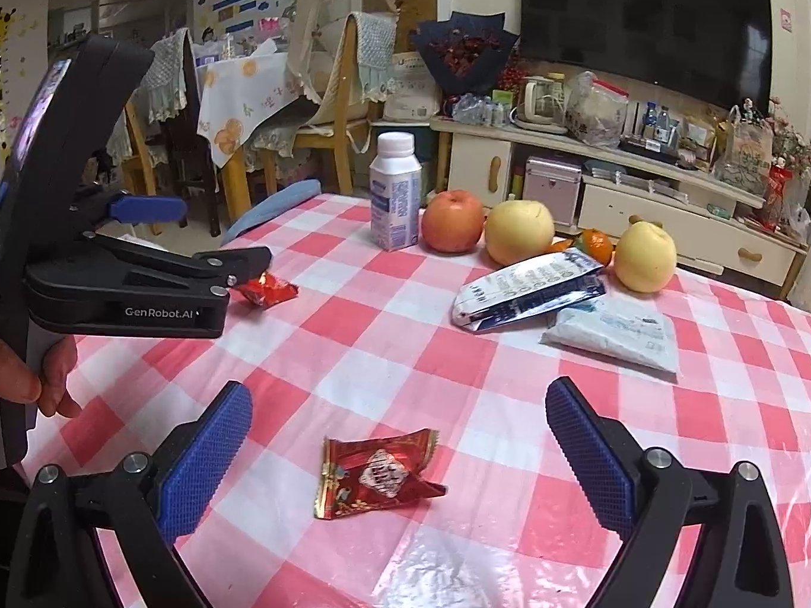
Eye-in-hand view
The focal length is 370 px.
**Question:** First claim: the red wrapper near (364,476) is nearer the camera than the bottle near (394,171). Second claim: the bottle near (394,171) is nearer the camera than the red wrapper. Which is true, the second claim or the first claim?
**Answer:** the first claim

**Question:** Should the photographer's focus distance for the red wrapper be set nearer or farther compared with that for the bottle near (394,171)?
**Answer:** nearer

